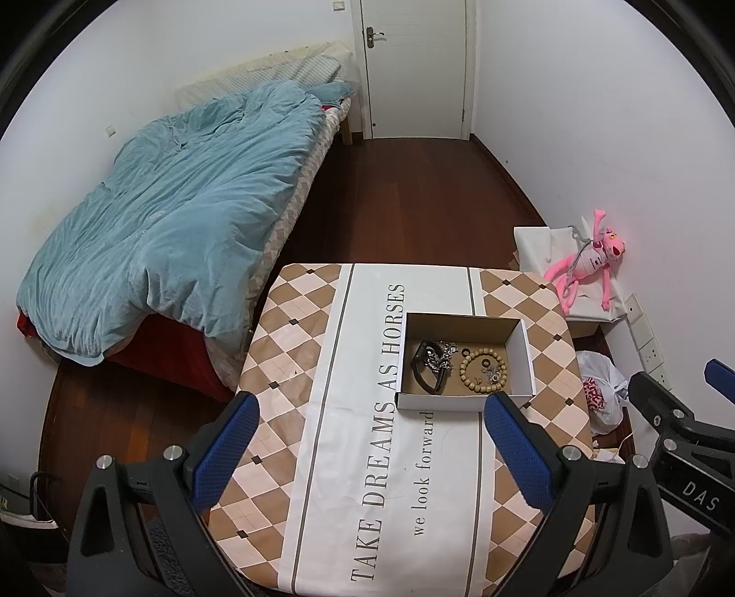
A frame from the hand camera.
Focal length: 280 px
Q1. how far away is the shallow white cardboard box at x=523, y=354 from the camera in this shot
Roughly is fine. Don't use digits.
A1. three hundred forty-six millimetres

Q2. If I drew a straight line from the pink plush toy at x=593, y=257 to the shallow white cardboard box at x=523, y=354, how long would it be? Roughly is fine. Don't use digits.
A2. seven hundred three millimetres

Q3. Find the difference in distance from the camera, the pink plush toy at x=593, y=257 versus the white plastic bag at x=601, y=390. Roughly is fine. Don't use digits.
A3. one hundred thirty-seven millimetres

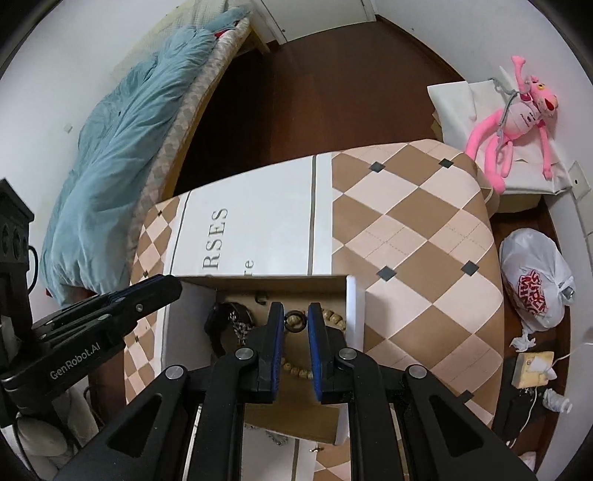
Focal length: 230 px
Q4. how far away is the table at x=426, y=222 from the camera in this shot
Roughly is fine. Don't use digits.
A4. one hundred ninety-five millimetres

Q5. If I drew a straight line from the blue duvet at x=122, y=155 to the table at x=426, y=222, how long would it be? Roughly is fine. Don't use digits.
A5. six hundred eleven millimetres

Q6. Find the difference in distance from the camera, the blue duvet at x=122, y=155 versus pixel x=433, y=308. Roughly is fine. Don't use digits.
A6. two hundred twenty-five millimetres

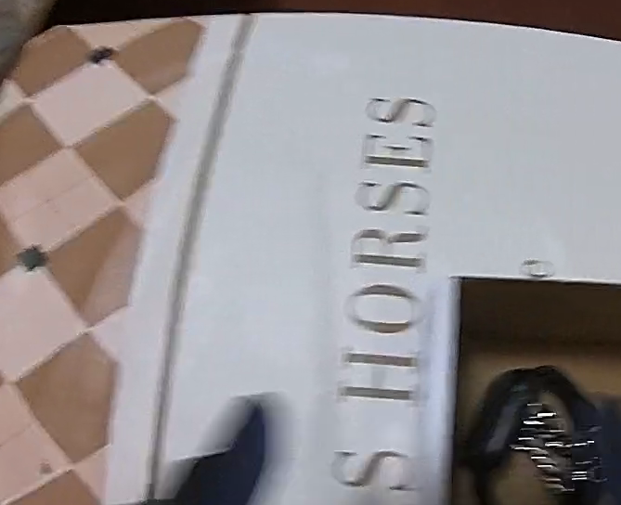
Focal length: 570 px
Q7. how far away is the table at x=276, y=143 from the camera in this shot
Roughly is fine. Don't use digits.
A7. two hundred sixty-three millimetres

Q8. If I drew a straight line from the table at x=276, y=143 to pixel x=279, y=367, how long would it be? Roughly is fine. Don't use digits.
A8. one hundred three millimetres

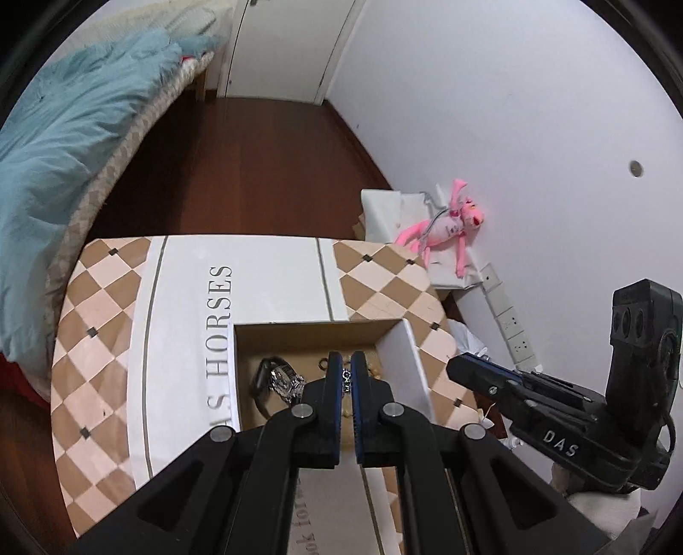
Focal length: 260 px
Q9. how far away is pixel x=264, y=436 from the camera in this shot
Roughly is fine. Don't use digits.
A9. sixty-five millimetres

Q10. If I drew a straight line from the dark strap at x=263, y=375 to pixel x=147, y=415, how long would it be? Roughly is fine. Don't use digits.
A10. one hundred thirty-nine millimetres

